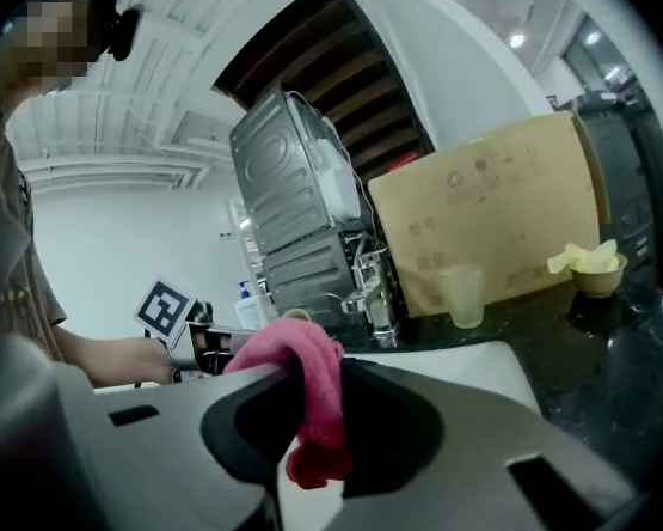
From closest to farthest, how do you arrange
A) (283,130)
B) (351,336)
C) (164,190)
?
(351,336), (283,130), (164,190)

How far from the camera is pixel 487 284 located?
1.009ft

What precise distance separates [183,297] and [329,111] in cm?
188.4

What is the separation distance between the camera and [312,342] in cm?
9.7

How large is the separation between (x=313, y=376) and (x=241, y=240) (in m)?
2.613

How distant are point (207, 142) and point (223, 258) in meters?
1.374

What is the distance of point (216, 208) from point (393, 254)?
256.8cm

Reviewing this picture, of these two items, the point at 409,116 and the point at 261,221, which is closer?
the point at 261,221

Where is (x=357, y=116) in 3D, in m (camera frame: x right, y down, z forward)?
(0.249, -1.364, 1.375)

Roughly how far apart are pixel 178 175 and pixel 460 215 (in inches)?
104.55

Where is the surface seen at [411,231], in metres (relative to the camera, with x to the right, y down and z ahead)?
(0.167, -0.071, 0.355)

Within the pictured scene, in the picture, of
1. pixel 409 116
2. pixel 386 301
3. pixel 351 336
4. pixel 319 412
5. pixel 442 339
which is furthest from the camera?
pixel 409 116

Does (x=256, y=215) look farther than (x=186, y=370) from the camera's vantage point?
Yes

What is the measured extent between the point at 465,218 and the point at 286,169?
2.389 feet

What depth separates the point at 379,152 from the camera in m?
1.648

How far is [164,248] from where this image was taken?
1502 millimetres

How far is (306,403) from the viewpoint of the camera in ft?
0.304

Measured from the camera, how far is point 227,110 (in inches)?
46.70

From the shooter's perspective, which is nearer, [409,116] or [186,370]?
[186,370]

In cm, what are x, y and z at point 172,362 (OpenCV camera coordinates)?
(-18.5, 11.4, 15.2)

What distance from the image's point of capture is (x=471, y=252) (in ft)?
1.022

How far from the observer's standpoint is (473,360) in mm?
202

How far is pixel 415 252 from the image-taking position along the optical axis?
364mm
